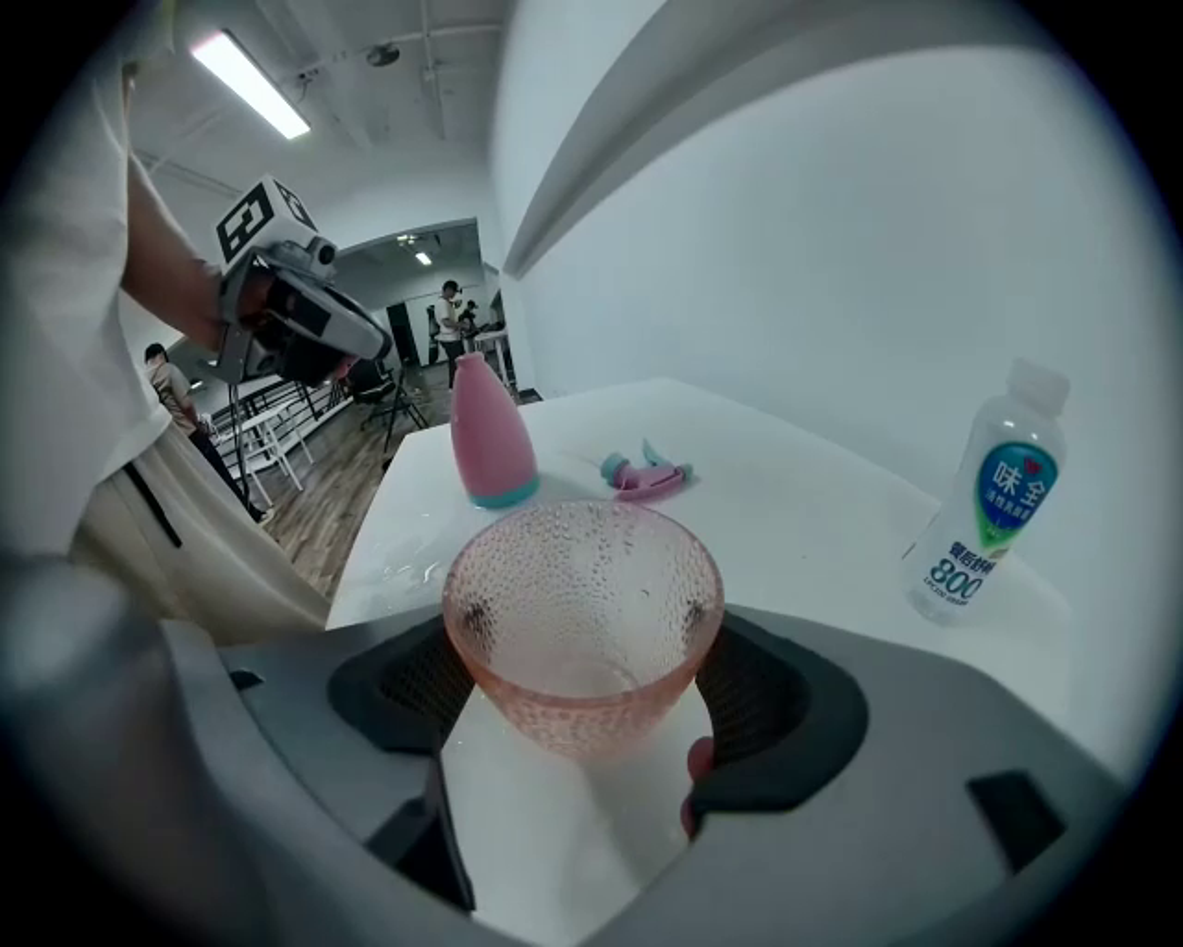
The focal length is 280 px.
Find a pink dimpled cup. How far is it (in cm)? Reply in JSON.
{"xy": [581, 613], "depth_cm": 10.6}
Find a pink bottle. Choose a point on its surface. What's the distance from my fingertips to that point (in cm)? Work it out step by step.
Where the fingertips would meet: at (569, 600), depth: about 10.7 cm
Pink bottle: at (490, 442), depth: about 25.8 cm
Ahead = object depth - fingertip depth = 25.8 - 10.7 = 15.1 cm
Right of the fingertips: about -8.4 cm
Down from the fingertips: about -7.7 cm
Straight-line distance = sqrt(ahead^2 + right^2 + down^2) = sqrt(15.1^2 + (-8.4)^2 + (-7.7)^2) = 18.9 cm
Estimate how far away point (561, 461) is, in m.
0.363
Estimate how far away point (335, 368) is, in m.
0.185
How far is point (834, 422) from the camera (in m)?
0.345
